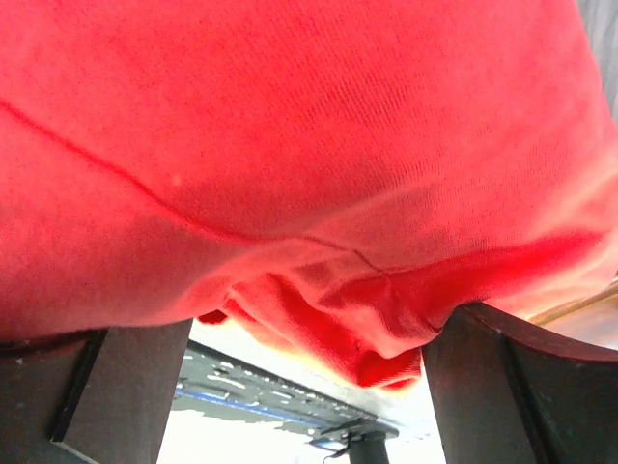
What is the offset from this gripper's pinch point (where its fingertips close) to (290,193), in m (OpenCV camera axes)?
(-0.002, -0.026, -0.066)

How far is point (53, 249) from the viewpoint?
77mm

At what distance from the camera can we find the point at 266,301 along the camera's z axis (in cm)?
11.9

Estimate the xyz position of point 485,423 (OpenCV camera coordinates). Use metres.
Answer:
(0.042, 0.045, 0.089)

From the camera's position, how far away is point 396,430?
2.141 feet

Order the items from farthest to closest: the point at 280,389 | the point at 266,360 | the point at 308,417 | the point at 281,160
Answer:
1. the point at 308,417
2. the point at 280,389
3. the point at 266,360
4. the point at 281,160

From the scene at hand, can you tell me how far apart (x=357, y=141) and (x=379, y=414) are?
51.8cm

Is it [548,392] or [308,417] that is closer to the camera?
[548,392]

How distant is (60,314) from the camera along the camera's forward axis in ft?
0.27

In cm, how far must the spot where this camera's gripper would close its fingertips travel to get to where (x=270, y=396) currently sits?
26.2

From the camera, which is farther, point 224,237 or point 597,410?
point 224,237

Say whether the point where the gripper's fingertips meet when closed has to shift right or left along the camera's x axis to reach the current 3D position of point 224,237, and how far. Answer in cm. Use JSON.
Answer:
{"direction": "left", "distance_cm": 1.7}

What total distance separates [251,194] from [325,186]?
1.6cm

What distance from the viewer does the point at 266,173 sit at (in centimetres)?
8.1

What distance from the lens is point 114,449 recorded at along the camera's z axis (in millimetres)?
88

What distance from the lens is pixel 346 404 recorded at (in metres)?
0.45

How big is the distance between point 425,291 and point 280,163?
0.195ft

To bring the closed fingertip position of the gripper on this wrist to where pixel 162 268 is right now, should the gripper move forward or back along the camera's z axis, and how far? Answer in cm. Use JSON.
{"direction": "back", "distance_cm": 6.2}

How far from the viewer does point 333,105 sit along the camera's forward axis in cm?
7.6

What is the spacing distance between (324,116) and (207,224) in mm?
35

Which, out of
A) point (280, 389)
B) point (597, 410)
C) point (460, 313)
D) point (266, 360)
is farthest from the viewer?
point (280, 389)

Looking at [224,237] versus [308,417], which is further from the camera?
[308,417]

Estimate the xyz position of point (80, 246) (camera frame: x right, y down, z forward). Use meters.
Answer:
(-0.047, 0.003, 0.078)

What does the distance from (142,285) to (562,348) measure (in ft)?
0.29

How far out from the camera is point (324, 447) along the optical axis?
651 millimetres

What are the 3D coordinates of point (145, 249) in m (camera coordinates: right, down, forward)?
(-0.036, 0.004, 0.082)

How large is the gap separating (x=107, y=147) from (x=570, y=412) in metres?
0.10
